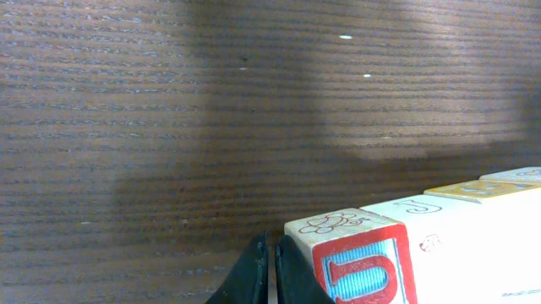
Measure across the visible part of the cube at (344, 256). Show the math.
Actual size ≈ 3.0 cm
Opposite edges: (304, 256), (409, 256)
Apparent size = 409 − 304 = 105 px
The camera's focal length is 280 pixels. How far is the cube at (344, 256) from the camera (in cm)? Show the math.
Distance from the camera = focal length × actual size ÷ apparent size = 280 × 3.0 ÷ 105 = 8.0 cm
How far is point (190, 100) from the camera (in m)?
0.097
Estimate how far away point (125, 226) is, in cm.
9.1
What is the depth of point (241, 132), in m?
0.100
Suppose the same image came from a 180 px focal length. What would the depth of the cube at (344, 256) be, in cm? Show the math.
Distance from the camera = focal length × actual size ÷ apparent size = 180 × 3.0 ÷ 105 = 5.1 cm
